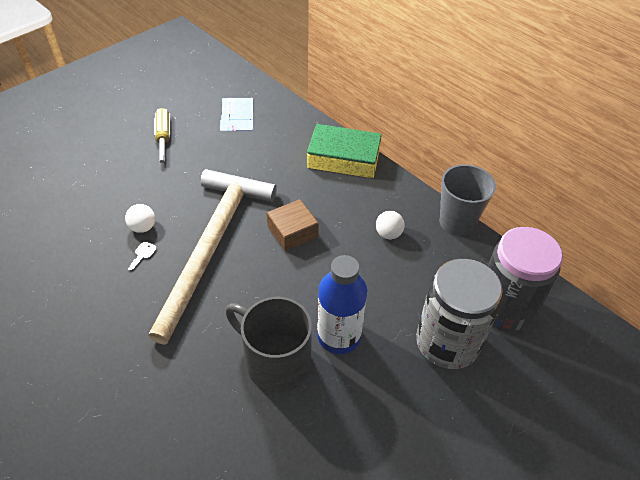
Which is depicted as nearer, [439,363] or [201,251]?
[439,363]

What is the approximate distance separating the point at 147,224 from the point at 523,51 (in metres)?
0.737

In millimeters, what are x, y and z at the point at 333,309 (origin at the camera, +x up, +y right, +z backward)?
(-76, 15, -662)

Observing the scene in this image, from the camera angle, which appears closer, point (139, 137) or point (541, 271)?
point (541, 271)

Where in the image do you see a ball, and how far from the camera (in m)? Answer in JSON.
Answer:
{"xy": [390, 225], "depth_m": 0.823}

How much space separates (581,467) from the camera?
0.652 meters

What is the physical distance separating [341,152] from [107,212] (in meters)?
0.356

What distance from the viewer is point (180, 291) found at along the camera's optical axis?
75.8cm

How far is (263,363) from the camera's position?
0.651 meters

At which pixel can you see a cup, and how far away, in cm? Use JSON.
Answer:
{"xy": [465, 187], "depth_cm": 85.9}

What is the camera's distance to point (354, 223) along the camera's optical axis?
2.856 ft

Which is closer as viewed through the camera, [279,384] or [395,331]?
[279,384]

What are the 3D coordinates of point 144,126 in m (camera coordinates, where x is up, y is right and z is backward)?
(0.188, -0.291, -0.998)

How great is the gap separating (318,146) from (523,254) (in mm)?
369

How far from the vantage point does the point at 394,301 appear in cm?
78.5

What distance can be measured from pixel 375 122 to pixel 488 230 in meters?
0.720

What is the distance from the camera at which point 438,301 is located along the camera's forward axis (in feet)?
2.132

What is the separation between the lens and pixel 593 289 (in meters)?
1.273

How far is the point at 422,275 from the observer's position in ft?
2.668
